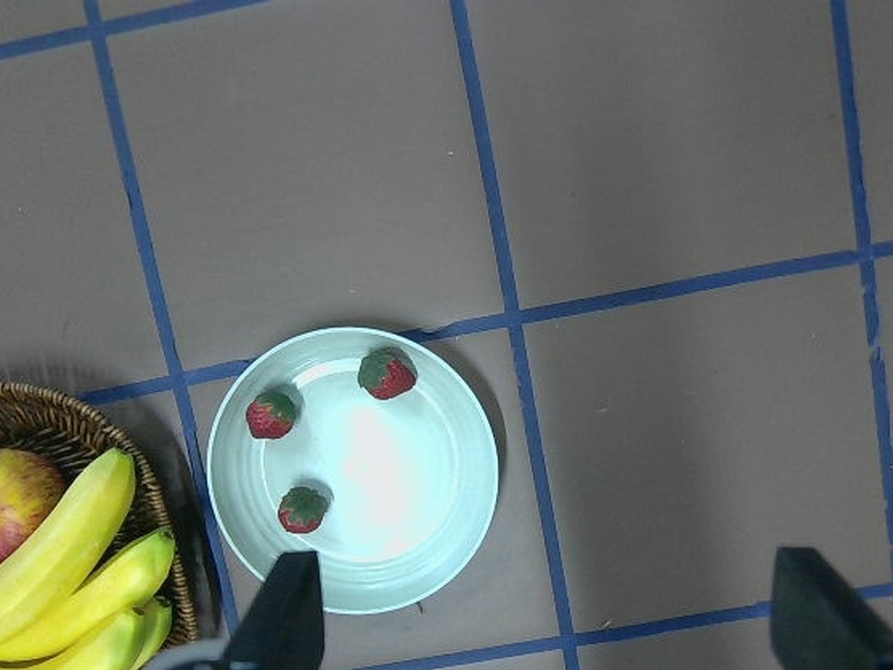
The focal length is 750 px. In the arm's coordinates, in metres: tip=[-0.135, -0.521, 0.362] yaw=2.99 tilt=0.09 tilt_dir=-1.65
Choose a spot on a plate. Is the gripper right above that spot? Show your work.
Plate: pixel (407, 490)
Where the gripper would land: (525, 380)
Offset right in the image ≈ -0.085 m
Offset up in the image ≈ -0.076 m
Image right, in the arm's axes = (cos(yaw), sin(yaw)) = (cos(2.99), sin(2.99)) = (-0.989, 0.151)
Image up, in the arm's axes = (-sin(yaw), cos(yaw)) = (-0.151, -0.989)
Move = offset right · image right + offset up · image up = -0.085 · (-0.989, 0.151) + (-0.076) · (-0.151, -0.989) = (0.096, 0.062) m
Target = tip + move = (-0.135, -0.521) + (0.096, 0.062) = (-0.039, -0.459) m
Distance to move = √(0.096² + 0.062²) = 0.114 m
Lined up (within 0.02 m)? 0.114 ≥ 0.02, so no
